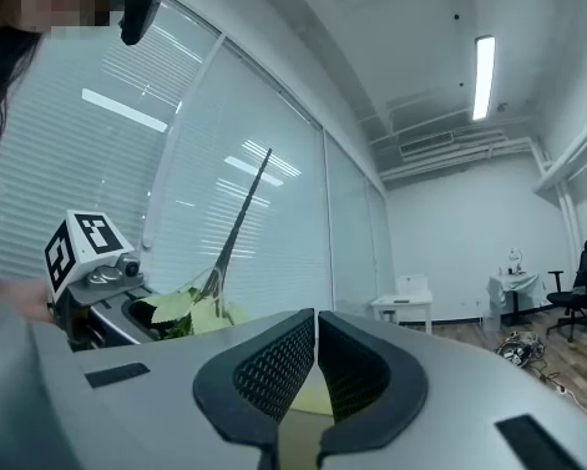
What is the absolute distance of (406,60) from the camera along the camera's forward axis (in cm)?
144.8

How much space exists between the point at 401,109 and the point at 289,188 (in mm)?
2594

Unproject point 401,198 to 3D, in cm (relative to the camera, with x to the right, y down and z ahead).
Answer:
(204.8, -66.4, 315.5)

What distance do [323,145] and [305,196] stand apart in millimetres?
629

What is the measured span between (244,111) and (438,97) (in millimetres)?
2894

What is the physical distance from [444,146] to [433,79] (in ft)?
3.66

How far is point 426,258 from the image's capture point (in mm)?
2799

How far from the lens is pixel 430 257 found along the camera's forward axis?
276.2cm

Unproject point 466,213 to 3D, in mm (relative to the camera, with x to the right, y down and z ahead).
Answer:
(2938, -300, 2414)

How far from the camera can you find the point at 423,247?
2.86 metres

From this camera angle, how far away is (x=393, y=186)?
3276 mm

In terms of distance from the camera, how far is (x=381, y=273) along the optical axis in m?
2.42

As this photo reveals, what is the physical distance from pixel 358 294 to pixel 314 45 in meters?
2.75

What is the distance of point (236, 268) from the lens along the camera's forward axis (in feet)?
2.54

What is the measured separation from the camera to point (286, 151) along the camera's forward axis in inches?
44.19

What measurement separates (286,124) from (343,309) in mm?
1441

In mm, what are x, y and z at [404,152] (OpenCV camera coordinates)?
(1798, -1332, 2562)

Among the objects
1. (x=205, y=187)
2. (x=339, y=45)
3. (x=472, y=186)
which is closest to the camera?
(x=205, y=187)

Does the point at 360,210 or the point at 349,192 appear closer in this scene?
the point at 349,192

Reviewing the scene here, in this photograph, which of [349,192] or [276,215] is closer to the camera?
[276,215]

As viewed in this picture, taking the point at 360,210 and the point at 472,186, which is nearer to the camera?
the point at 360,210

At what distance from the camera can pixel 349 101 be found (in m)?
2.28

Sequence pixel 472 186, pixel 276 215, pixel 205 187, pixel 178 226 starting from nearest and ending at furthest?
pixel 178 226 < pixel 205 187 < pixel 276 215 < pixel 472 186
